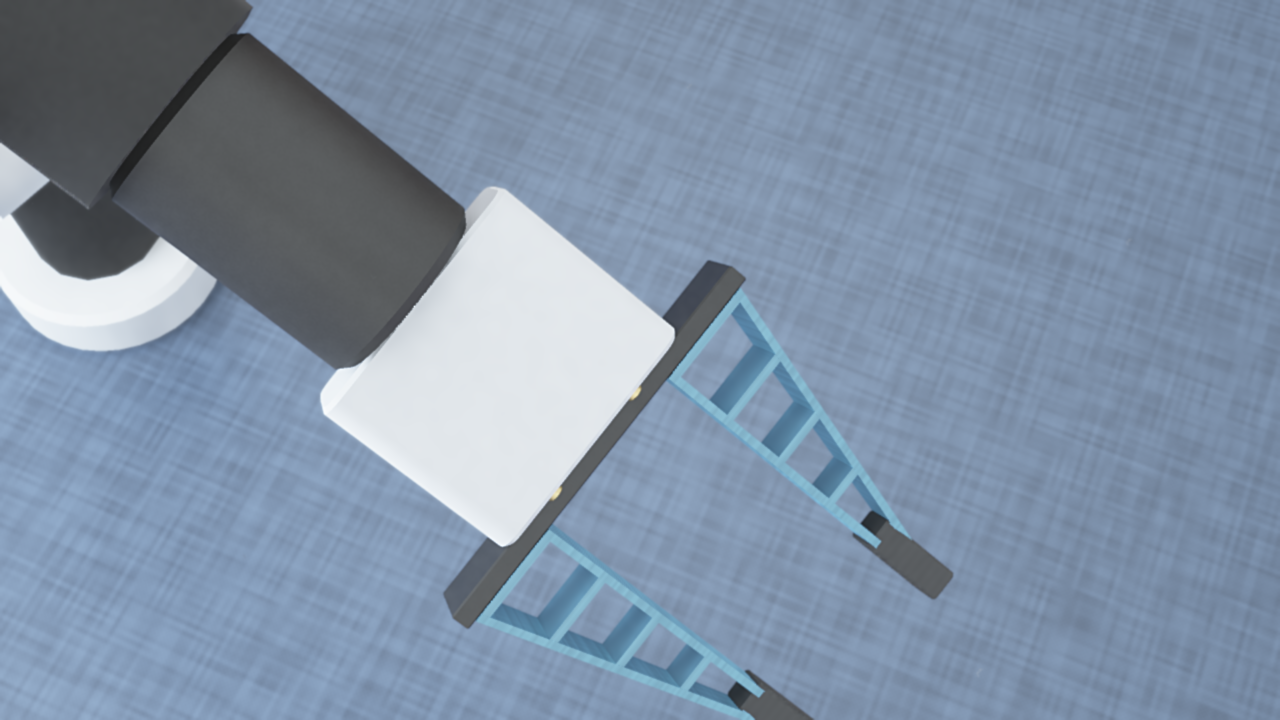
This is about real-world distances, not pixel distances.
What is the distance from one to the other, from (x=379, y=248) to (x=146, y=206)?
5.7cm

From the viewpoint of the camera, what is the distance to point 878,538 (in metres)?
0.456

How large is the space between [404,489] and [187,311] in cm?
14.8

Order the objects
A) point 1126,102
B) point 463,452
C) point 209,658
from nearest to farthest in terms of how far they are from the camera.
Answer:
point 463,452
point 209,658
point 1126,102

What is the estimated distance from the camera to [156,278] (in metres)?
0.792

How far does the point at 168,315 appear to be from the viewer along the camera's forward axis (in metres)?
0.803

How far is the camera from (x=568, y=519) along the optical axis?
2.536ft

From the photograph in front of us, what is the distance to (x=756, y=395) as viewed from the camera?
801 mm

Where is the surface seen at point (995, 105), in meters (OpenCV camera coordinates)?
(0.194, -0.139, 0.876)

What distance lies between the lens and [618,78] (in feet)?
2.905

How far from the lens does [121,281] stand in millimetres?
791

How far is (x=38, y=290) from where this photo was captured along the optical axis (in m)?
0.789

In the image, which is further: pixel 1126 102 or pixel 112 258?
pixel 1126 102

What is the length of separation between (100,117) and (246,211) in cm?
3.9

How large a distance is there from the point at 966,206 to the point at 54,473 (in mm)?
484

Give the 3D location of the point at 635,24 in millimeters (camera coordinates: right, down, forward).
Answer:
(-3, -189, 901)

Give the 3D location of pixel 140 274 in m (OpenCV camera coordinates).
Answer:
(-0.247, -0.042, 0.793)

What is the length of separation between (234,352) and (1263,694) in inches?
20.54

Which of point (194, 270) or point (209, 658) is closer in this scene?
point (209, 658)

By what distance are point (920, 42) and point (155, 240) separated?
0.426 m

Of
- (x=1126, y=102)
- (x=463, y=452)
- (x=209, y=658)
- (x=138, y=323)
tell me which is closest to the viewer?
(x=463, y=452)

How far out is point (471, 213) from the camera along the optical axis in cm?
42.6

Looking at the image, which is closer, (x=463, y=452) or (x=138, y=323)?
(x=463, y=452)
